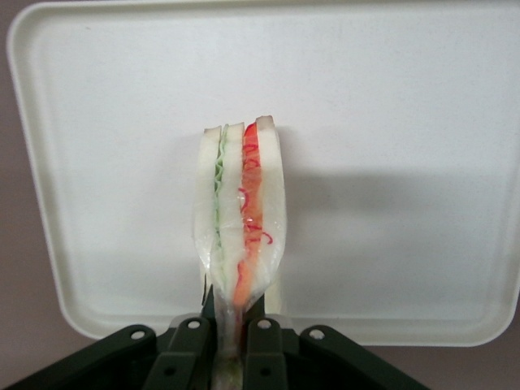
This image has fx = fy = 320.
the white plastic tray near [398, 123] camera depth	23 centimeters.
